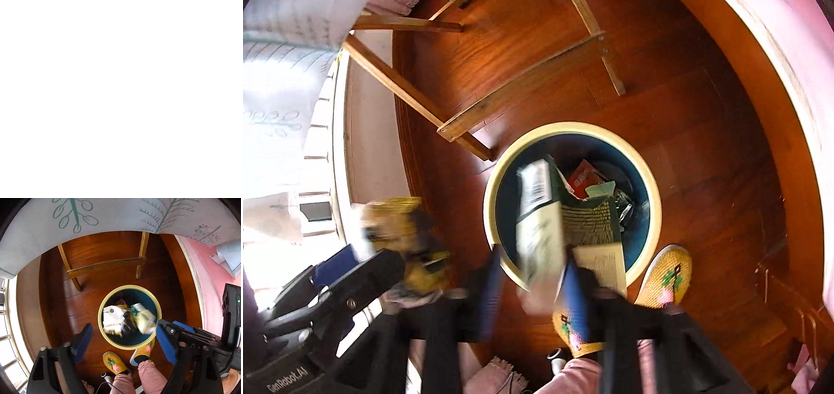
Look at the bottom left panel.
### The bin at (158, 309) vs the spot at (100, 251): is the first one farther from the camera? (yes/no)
no

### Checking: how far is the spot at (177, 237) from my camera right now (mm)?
Its depth is about 370 mm.

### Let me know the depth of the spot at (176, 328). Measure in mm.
Somewhere near 129 mm.

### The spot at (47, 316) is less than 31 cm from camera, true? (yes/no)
no

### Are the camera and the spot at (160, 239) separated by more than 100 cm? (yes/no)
no

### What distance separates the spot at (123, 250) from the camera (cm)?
The spot at (123, 250) sits about 61.9 cm away.

